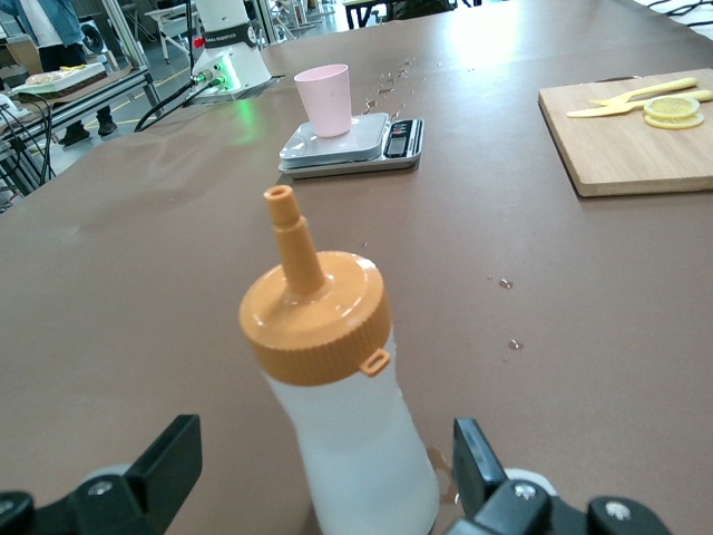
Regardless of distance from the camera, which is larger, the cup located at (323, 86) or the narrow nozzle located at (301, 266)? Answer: cup
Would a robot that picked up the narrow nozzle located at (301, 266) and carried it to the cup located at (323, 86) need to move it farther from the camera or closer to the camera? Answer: farther
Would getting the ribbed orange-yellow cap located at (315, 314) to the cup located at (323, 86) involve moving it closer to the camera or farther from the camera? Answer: farther
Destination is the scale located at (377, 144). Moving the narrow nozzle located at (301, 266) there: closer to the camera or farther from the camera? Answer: farther
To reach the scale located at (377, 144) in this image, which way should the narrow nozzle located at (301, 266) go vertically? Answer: up
